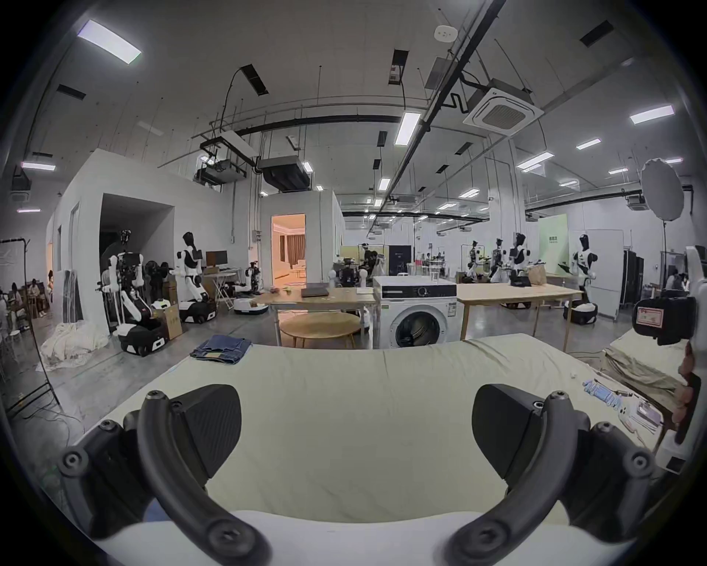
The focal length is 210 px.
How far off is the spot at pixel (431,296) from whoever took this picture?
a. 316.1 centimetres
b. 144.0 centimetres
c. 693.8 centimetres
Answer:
b.
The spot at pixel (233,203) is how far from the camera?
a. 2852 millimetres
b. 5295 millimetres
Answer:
b.
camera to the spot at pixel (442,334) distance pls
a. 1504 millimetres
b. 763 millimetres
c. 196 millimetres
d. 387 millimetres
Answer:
a.
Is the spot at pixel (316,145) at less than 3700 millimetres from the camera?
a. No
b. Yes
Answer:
a.
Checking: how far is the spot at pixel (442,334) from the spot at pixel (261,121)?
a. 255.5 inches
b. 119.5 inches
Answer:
a.
